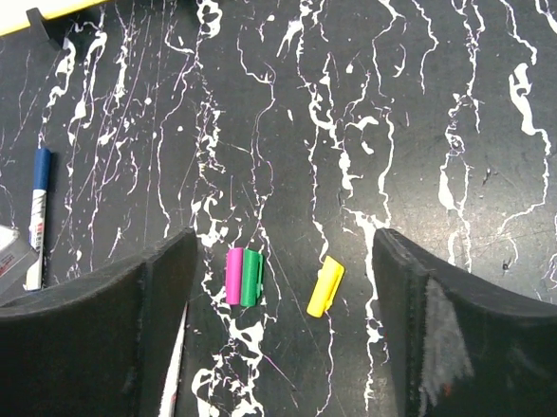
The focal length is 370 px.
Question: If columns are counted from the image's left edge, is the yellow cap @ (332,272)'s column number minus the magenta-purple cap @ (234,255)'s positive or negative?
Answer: positive

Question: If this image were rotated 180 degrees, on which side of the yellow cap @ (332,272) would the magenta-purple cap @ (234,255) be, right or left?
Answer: right

